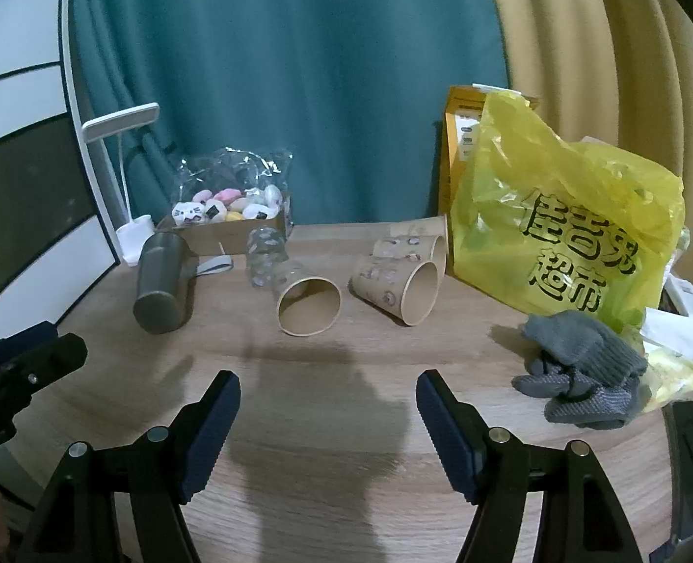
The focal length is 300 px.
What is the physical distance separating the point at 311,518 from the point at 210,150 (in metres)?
0.58

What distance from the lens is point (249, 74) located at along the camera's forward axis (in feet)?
1.37

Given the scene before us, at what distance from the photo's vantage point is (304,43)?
392mm

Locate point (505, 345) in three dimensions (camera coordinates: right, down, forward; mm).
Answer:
(170, 66, 286)

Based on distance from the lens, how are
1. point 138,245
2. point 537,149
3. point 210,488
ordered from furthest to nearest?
point 138,245 → point 537,149 → point 210,488

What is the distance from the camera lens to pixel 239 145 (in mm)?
495

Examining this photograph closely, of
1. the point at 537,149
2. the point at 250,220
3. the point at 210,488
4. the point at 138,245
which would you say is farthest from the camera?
the point at 138,245

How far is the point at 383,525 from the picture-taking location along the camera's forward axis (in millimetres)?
159

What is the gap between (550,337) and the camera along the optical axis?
0.732ft

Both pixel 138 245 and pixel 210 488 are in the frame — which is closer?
pixel 210 488

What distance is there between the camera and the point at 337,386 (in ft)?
0.88

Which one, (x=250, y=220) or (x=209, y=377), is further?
(x=250, y=220)

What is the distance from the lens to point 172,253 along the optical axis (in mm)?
373

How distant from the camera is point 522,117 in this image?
24.6cm

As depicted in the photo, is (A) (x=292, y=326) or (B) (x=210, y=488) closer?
(B) (x=210, y=488)

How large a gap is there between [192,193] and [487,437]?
1.864 ft

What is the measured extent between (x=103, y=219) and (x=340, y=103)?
1.741 feet

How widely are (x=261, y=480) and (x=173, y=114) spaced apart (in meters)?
0.61

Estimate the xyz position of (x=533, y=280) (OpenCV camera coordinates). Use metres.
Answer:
(0.219, -0.003, 0.306)

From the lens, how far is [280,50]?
39.8cm

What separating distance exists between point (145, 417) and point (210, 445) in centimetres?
24.1

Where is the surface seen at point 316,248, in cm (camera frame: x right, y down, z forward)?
(-4.9, -5.5, 49.9)

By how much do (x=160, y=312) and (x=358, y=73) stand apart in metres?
0.46
